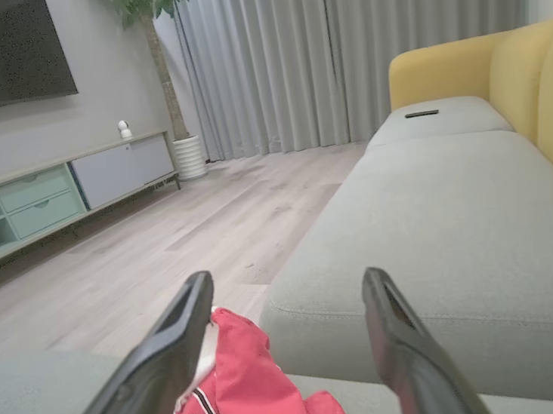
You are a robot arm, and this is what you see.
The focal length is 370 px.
| measured depth of the garment at x=254, y=412 (m) | 0.28 |
| the low cabinet at x=4, y=214 camera distance (m) | 1.92 |
| point x=316, y=186 vs point x=547, y=368 nearer | point x=547, y=368 |
| point x=342, y=81 → point x=547, y=368 length (m) | 3.40 |
